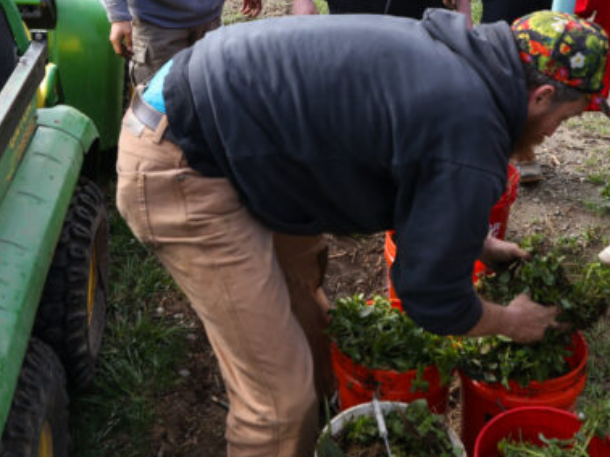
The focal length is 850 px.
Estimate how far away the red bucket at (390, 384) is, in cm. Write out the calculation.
Endpoints: (333, 376), (450, 381)
Physical span ≈ 36.3 cm
Apparent span = √((450 - 333)² + (381 - 376)²) = 117 px
Distance from the camera = focal length · physical span / apparent span = 850 · 36.3 / 117 = 263.7 cm
